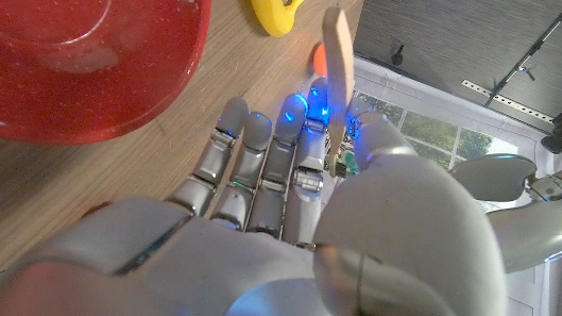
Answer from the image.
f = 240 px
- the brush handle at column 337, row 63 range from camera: 102 mm
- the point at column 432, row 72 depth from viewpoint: 1825 mm
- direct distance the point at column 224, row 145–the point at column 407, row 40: 2089 mm
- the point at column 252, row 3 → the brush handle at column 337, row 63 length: 253 mm
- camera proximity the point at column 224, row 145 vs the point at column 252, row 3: the point at column 224, row 145
